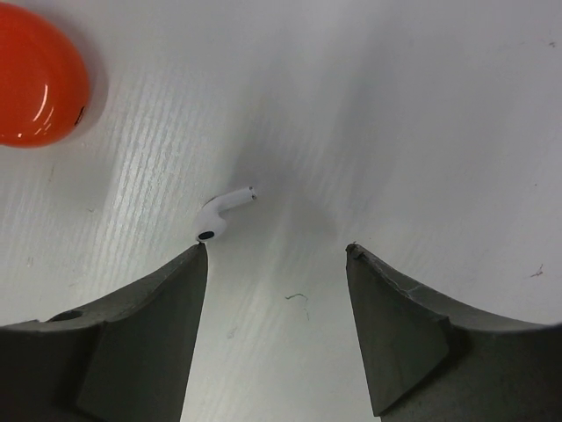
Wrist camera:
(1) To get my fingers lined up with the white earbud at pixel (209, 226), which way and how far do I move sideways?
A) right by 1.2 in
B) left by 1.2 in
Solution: B)
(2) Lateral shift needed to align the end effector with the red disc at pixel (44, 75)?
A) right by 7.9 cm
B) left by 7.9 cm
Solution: B)
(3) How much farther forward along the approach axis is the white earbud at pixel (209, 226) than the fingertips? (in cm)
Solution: 1.1 cm
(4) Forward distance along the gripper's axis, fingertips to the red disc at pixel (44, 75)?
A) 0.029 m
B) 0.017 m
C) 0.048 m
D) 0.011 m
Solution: A)
